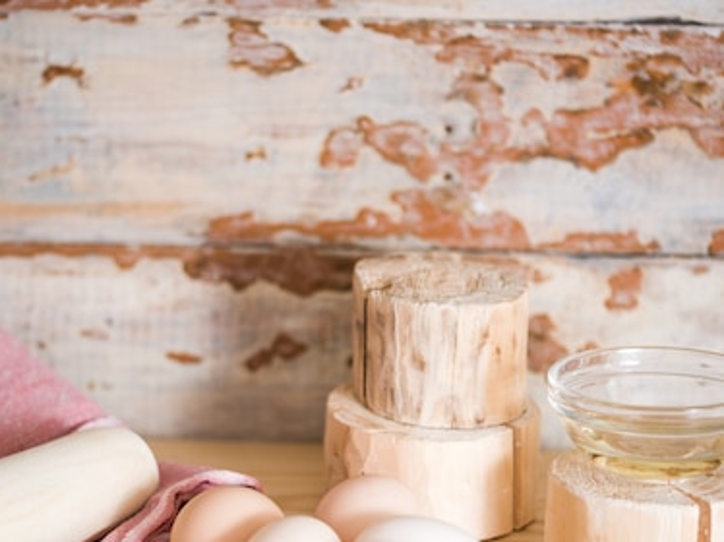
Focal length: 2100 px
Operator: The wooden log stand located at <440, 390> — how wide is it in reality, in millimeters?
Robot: 87 mm
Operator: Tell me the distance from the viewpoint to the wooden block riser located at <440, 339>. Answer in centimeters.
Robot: 88.6 cm
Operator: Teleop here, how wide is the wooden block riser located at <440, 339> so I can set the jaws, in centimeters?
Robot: 8.1 cm
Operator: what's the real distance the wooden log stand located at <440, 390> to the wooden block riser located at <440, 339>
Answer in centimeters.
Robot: 2.3 cm
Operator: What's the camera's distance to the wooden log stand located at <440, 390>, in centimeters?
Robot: 89.3 cm
